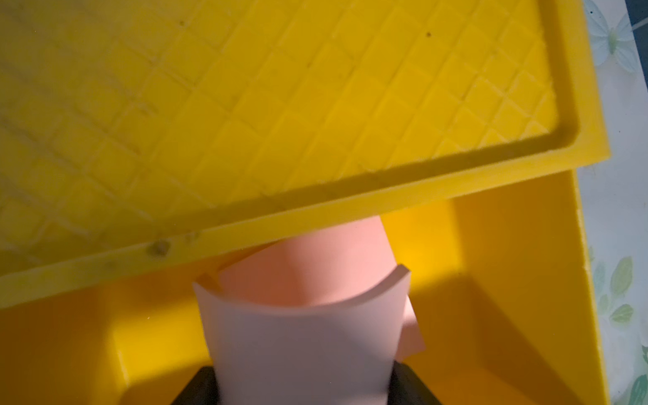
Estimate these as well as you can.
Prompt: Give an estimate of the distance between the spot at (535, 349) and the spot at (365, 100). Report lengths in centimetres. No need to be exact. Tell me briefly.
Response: Around 14cm, point to point.

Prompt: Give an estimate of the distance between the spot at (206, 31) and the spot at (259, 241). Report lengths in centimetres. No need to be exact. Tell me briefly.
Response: Around 5cm, point to point.

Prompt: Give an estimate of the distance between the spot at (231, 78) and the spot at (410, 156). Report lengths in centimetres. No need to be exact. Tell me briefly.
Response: Around 5cm, point to point.

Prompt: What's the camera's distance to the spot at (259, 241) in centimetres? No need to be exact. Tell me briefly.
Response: About 7cm.

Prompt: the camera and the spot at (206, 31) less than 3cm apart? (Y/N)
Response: N

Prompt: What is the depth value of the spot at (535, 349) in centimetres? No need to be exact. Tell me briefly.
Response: Looks like 14cm.

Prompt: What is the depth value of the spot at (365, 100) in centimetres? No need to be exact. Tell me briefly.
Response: Somewhere near 7cm.

